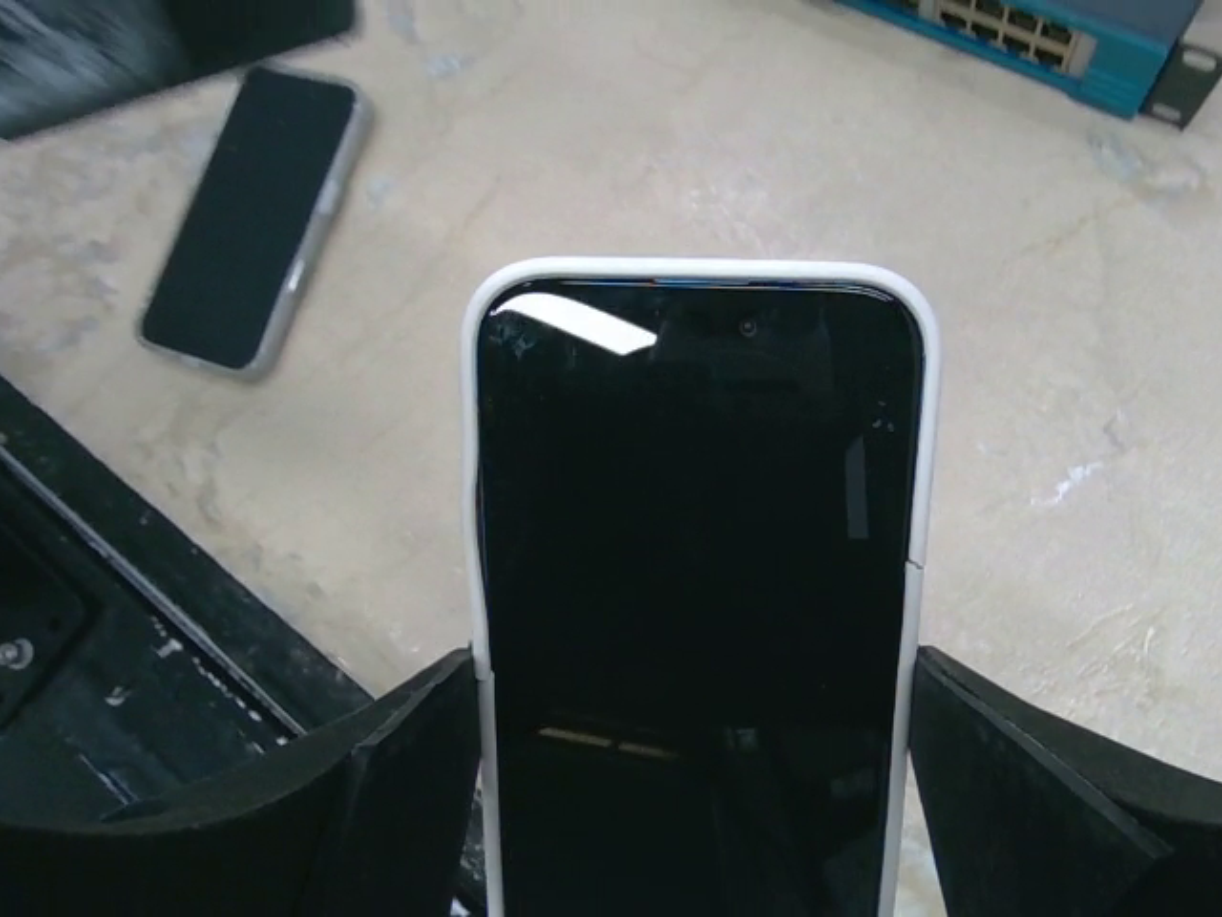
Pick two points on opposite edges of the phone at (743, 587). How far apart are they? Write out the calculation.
True span ≈ 7.1 cm
Opposite edges: (472, 587), (919, 587)
Span in the image = 919 − 472 = 447 px
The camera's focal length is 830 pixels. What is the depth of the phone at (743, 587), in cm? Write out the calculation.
Depth = focal length × true span / span in the image = 830 × 7.1 / 447 = 13.2 cm
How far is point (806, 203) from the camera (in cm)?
35.3
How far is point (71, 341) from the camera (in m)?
0.406
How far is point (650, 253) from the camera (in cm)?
36.2
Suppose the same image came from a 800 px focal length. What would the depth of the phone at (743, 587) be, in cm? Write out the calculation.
Depth = focal length × true span / span in the image = 800 × 7.1 / 447 = 12.7 cm
